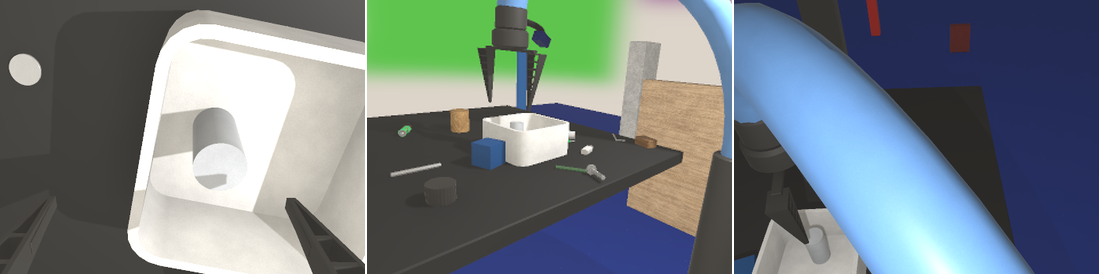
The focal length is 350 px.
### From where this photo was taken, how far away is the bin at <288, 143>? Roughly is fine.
250 millimetres

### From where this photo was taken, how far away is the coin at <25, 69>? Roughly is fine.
233 millimetres

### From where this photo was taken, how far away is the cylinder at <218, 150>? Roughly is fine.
191 millimetres

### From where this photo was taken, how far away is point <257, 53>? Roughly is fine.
224 millimetres

